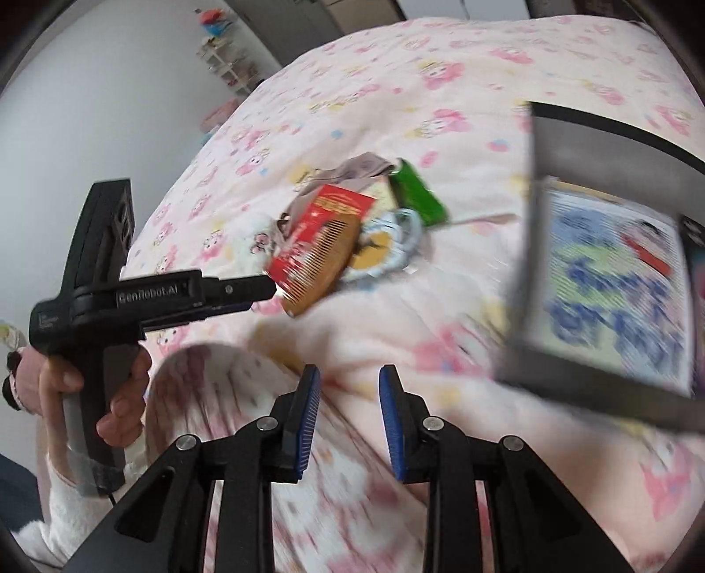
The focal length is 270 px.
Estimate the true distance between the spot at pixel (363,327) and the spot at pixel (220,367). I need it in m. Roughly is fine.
Roughly 0.12 m.
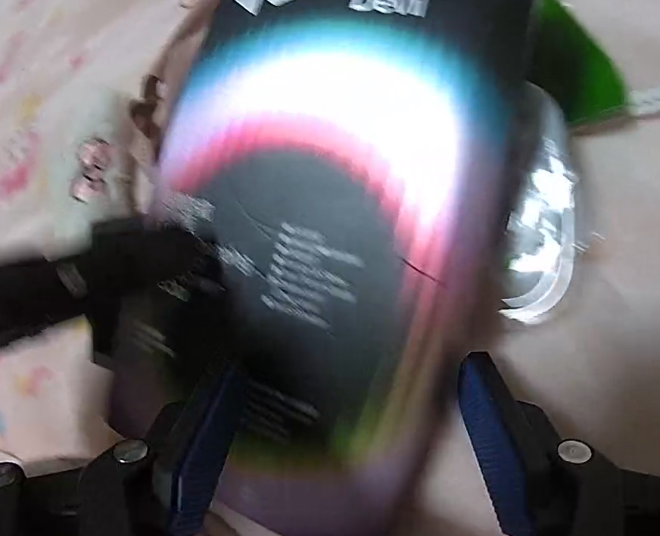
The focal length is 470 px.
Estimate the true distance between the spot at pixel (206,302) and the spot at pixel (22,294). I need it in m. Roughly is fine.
Roughly 0.05 m.
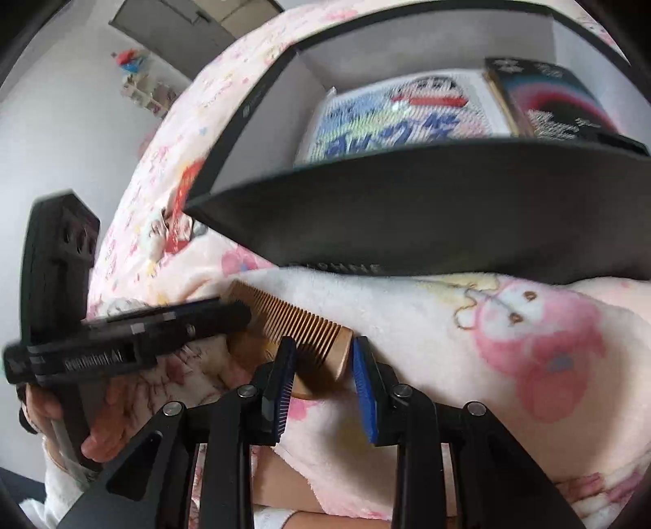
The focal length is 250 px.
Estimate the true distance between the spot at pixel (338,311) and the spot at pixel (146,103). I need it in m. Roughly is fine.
Roughly 2.77 m.
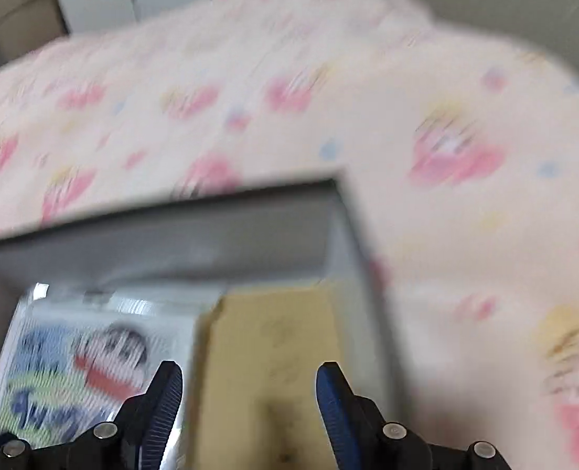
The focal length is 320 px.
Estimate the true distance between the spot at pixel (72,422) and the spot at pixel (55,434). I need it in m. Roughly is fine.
Roughly 0.02 m.
